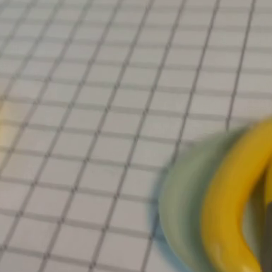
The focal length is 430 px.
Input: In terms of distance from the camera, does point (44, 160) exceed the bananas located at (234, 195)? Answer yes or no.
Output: yes
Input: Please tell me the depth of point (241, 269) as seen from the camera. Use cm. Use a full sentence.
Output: Relative to the camera, point (241, 269) sits at a depth of 35.1 cm.
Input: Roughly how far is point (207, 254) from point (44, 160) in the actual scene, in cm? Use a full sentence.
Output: The actual distance between point (207, 254) and point (44, 160) is close to 22.2 cm.
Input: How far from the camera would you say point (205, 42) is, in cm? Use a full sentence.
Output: Seen from the camera, point (205, 42) lies at a depth of 57.8 cm.
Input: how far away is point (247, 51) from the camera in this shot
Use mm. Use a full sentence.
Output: Point (247, 51) lies at roughly 554 mm from the camera.
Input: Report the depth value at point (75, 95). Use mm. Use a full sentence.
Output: From the lens, point (75, 95) is about 557 mm away.
